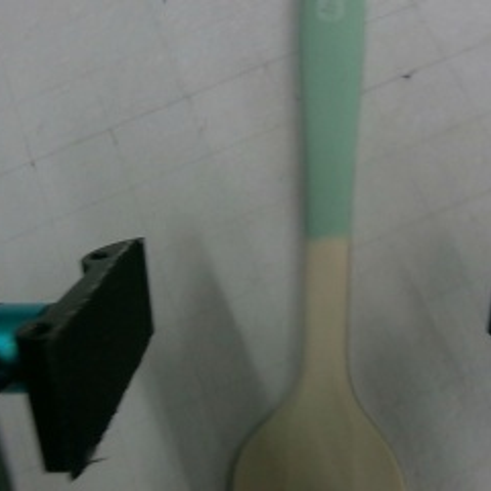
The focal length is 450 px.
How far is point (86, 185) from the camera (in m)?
0.122
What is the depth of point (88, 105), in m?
0.127
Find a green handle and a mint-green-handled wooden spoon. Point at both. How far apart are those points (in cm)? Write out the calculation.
Green handle: pixel (326, 215), depth ~ 11.5 cm
Mint-green-handled wooden spoon: pixel (318, 449), depth ~ 10.4 cm
Difference in the image plane ~ 5.5 cm
Depth difference = 11.5 - 10.4 = 1.1 cm
Straight-line distance = sqrt(difference in the image plane**2 + depth difference**2) = sqrt(5.5**2 + 1.1**2) = 5.6 cm
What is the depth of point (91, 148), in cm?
12.4
